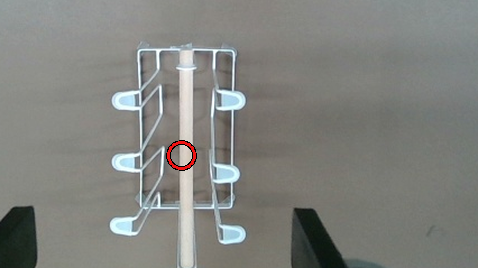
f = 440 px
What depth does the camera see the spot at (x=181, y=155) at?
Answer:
44.1 centimetres
